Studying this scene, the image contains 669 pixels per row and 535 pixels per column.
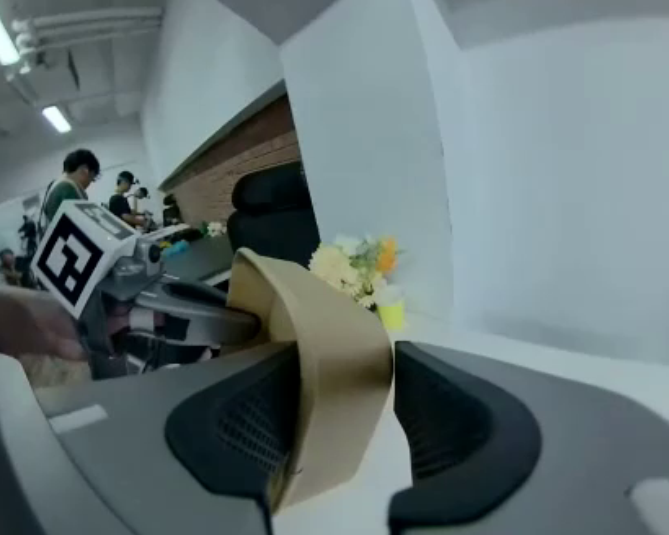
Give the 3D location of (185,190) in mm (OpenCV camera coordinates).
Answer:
(-2020, -968, 2923)

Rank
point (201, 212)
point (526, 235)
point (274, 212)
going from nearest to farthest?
point (526, 235), point (274, 212), point (201, 212)

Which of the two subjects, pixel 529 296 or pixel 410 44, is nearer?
pixel 410 44

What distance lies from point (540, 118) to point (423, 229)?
1.124ft

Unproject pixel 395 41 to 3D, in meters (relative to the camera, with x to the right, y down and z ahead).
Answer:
(0.105, -0.393, 0.311)

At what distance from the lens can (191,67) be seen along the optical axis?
45.28 inches

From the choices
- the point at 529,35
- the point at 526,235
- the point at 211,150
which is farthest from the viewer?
the point at 211,150

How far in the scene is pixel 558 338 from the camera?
0.508 metres

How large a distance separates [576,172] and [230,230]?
1.193 meters

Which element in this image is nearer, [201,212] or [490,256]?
[490,256]

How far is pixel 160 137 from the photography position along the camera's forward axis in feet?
8.204

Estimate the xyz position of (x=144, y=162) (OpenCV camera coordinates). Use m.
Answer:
(-4.041, -2.020, 4.156)

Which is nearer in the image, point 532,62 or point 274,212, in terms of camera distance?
point 532,62

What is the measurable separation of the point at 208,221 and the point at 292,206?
2021 mm

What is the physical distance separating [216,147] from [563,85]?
1989 millimetres

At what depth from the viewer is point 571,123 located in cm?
29.9

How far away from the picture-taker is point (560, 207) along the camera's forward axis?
392 mm

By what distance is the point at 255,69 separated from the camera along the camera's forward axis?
2.332 feet

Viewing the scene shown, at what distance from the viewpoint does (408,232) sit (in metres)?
0.491

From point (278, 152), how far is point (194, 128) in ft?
3.001

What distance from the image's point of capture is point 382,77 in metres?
0.366

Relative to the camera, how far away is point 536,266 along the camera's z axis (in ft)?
1.596

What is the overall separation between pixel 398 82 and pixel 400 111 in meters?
0.054
